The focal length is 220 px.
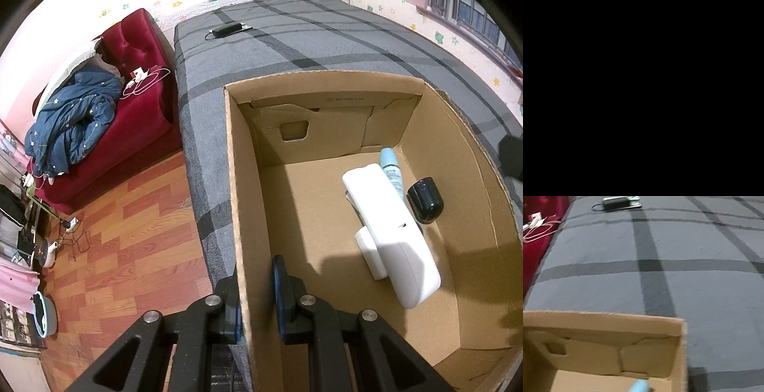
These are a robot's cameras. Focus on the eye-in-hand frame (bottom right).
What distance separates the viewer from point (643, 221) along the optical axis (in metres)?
0.74

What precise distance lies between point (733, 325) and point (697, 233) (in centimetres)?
39.7

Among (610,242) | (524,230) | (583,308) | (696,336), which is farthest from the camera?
(524,230)

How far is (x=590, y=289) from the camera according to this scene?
17.38 inches

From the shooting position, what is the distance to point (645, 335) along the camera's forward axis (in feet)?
0.75

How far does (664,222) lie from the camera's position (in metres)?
0.73

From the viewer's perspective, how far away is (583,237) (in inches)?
25.40

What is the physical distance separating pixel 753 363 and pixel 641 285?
0.849 ft

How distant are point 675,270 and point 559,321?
12.68 inches

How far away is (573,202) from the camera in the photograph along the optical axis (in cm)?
100.3

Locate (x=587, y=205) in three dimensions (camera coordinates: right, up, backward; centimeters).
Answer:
(-24.2, 41.6, -91.4)

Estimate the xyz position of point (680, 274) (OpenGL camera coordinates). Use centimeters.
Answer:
(8.0, 4.6, -48.3)

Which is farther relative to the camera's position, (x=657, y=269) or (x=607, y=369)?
(x=657, y=269)

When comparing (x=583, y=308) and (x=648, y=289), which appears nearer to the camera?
(x=583, y=308)

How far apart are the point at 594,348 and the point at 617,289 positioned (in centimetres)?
19.8

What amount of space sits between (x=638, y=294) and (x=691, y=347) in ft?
0.50

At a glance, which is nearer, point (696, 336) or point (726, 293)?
point (696, 336)

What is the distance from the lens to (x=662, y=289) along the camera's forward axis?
437 mm

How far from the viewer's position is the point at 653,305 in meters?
0.40

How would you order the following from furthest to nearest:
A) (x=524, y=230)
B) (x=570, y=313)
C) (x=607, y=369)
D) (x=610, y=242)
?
(x=524, y=230), (x=610, y=242), (x=607, y=369), (x=570, y=313)

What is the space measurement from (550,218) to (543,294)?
1147mm

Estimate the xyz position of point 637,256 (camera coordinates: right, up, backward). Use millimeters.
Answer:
(-16, 96, -545)

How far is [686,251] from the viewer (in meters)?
0.57
